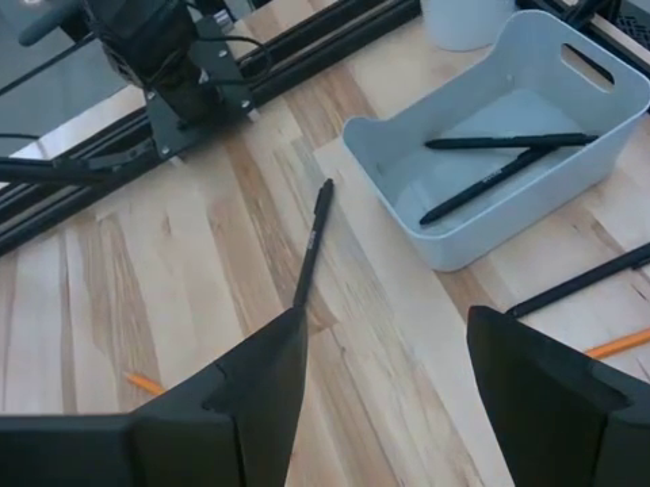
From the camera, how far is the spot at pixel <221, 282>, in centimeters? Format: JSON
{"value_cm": 43}

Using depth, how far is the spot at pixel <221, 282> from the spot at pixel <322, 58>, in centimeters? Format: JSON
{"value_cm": 28}

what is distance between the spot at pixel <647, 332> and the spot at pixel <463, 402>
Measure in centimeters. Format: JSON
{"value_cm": 13}

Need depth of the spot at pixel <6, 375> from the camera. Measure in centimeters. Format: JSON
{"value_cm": 47}

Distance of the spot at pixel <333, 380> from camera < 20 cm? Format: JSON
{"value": false}

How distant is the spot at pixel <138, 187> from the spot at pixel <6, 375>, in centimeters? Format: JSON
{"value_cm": 24}

